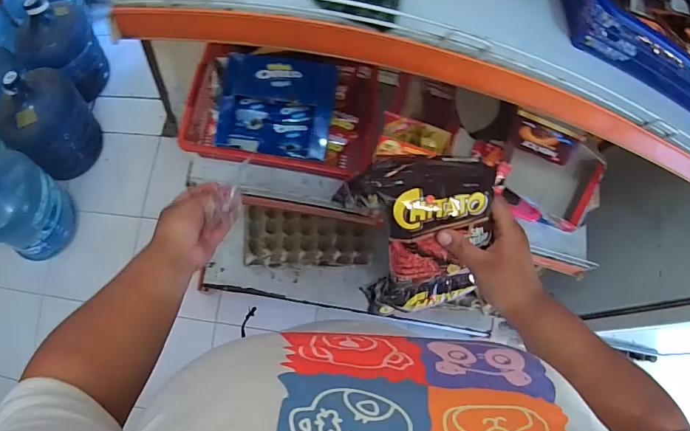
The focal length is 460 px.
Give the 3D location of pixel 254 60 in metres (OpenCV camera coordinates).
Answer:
(-0.143, -0.265, 0.725)

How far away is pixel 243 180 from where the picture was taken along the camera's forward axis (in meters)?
0.844

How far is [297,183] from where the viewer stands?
0.856m

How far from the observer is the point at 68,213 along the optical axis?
1.261 m

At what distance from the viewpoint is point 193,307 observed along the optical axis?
1268mm

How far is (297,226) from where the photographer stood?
1270 mm

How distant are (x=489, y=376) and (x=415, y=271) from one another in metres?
0.227

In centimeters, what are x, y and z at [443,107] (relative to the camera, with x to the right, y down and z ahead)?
(21.1, -23.3, 93.6)

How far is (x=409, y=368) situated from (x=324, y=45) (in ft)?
0.892

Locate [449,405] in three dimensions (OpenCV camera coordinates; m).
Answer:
(0.055, 0.094, 0.213)

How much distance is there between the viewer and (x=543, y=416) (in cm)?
21.0

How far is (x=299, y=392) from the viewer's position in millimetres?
210

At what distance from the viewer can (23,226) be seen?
1035 millimetres

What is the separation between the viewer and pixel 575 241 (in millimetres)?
961
